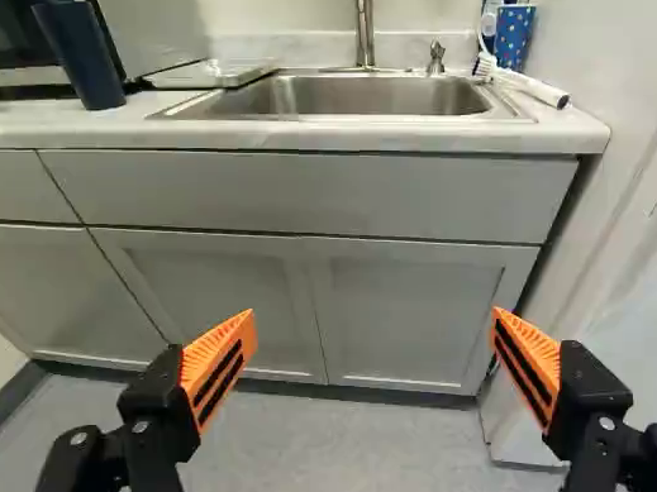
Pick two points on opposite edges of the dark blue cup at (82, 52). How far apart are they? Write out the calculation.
Physical size ~ 8.5 cm
Endpoints: (59, 63), (105, 42)
Size in pixels = sqrt((105 - 59)**2 + (63 - 42)**2) = 51 px
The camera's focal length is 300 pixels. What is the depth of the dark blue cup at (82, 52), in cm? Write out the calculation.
Depth = focal length * physical size / size in pixels = 300 * 8.5 / 51 = 50.0 cm
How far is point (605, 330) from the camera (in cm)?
43.5
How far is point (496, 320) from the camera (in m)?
0.174
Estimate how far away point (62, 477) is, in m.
0.087
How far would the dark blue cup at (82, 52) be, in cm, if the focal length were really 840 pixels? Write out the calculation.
Depth = focal length * physical size / size in pixels = 840 * 8.5 / 51 = 140.0 cm
